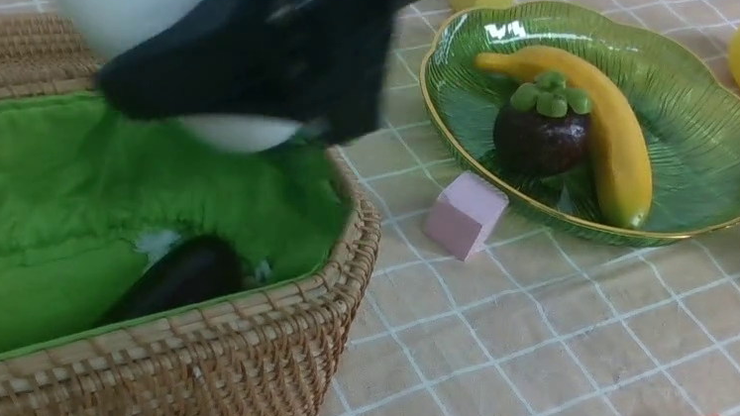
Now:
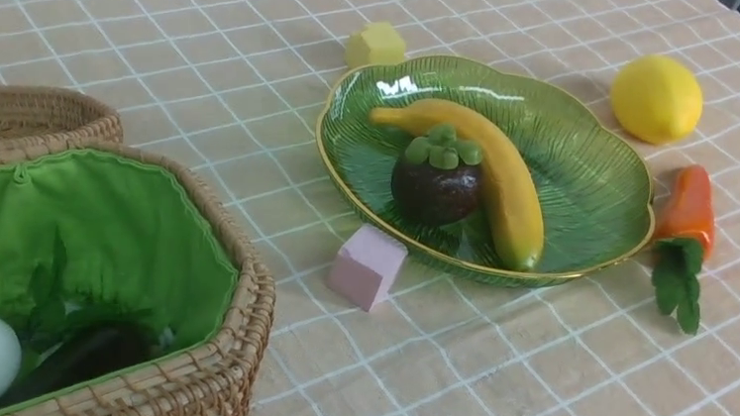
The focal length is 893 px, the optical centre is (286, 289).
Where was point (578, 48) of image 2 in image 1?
[695, 2]
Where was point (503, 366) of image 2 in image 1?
[601, 325]
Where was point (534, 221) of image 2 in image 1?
[643, 178]
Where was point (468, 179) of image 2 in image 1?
[575, 129]
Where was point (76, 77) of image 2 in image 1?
hidden
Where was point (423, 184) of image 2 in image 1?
[528, 133]
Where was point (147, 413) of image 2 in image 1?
[252, 339]
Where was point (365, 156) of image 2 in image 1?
[467, 102]
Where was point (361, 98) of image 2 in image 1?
[466, 42]
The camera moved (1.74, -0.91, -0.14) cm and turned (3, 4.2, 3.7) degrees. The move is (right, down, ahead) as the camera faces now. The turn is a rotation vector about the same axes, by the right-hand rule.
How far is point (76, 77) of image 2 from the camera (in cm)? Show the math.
Same point in image 1: hidden, so can't triangulate
Depth by eye: about 72.3 cm
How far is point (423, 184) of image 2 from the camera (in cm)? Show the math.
Same point in image 1: (528, 133)
Lens distortion: small
With the camera's turn undone = (528, 133) rotated by (-3, -4.2, -3.7) degrees = (449, 170)
Shift in x = 449 - 423 = 26 px
Pixels from centre = 449 - 286 = 163 px
Depth = (focal length * move right - pixels from centre * move ahead) / shift = (893 * 1.74 - 163 * (-0.14)) / 26 = (1553.82 - (-22.82)) / 26 = 1576.64 / 26 = 60.6 cm
